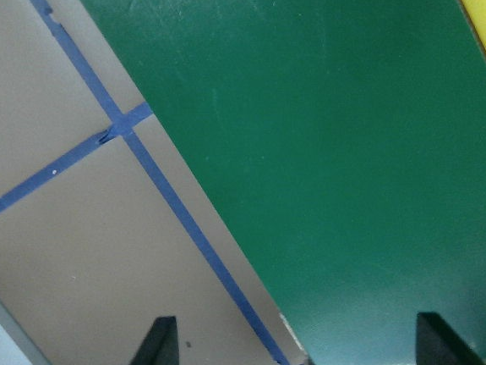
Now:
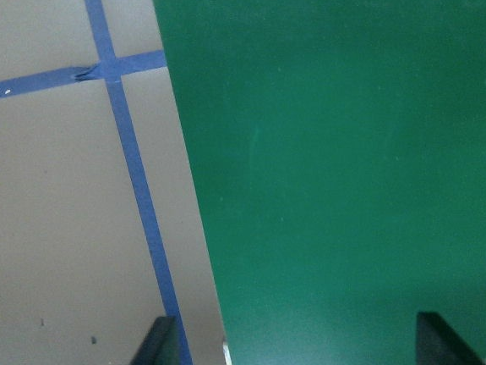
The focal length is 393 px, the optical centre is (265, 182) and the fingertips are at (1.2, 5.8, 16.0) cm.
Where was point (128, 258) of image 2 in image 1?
[192, 271]
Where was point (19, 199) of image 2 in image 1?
[94, 252]
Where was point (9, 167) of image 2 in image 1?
[77, 230]
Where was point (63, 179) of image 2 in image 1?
[120, 225]
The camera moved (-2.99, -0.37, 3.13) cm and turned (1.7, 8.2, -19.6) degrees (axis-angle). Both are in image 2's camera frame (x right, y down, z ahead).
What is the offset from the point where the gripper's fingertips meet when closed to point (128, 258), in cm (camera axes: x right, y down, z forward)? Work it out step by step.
Match in image 1: (192, 271)
Lens distortion: small
Corrected for the turn = (192, 271) rotated by (-1.7, -8.2, 19.6) degrees = (103, 246)
Disparity in x = 103 − 128 = -25 px
Pixels from centre = 103 − 265 = -162 px
Depth = (focal length × move right − pixels from centre × move ahead) / disparity = (393 × (-2.99) − (-162) × 3.13) / (-25) = (-1175.07 − (-507.06)) / (-25) = -668.01 / (-25) = 26.7 cm
Right of the camera = (x − centre x) × depth / focal length = (128 − 265) × 26.7 / 393 = -9.3 cm
Down from the camera = (y − centre y) × depth / focal length = (258 − 182) × 26.7 / 393 = 5.2 cm
Offset = (right, down, depth) − fingertips = (-9.3, 5.2, 26.7) − (1.2, 5.8, 16.0) = (-10.5, -0.6, 10.7) cm
Between the fingers? no
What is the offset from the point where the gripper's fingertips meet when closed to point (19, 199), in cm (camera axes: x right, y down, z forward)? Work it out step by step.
Match in image 1: (94, 252)
Lens distortion: small
Corrected for the turn = (94, 252) rotated by (-1.7, -8.2, 19.6) degrees = (5, 193)
Disparity in x = 5 − 19 = -14 px
Pixels from centre = 5 − 265 = -260 px
Depth = (focal length × move right − pixels from centre × move ahead) / disparity = (393 × (-2.99) − (-260) × 3.13) / (-14) = (-1175.07 − (-813.8)) / (-14) = -361.27 / (-14) = 25.8 cm
Right of the camera = (x − centre x) × depth / focal length = (19 − 265) × 25.8 / 393 = -16.1 cm
Down from the camera = (y − centre y) × depth / focal length = (199 − 182) × 25.8 / 393 = 1.1 cm
Offset = (right, down, depth) − fingertips = (-16.1, 1.1, 25.8) − (1.2, 5.8, 16.0) = (-17.3, -4.7, 9.8) cm
Between the fingers? no
